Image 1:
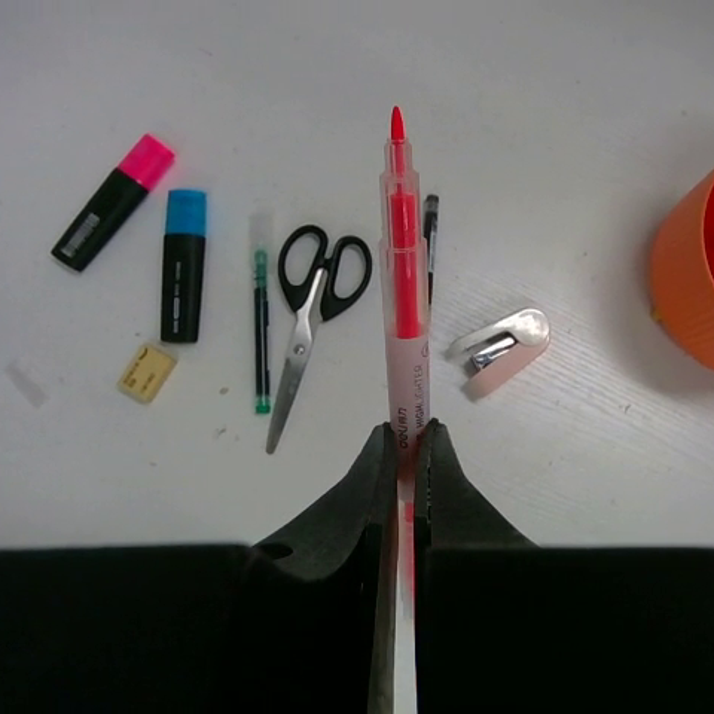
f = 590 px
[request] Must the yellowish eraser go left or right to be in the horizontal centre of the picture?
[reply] right
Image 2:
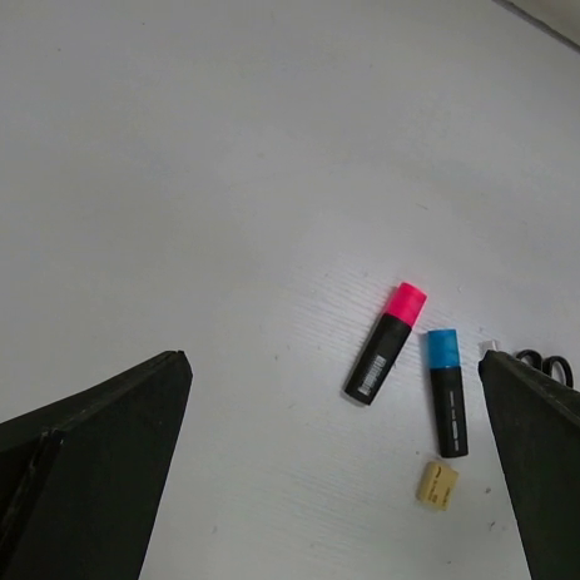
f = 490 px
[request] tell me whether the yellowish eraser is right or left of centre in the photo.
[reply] right
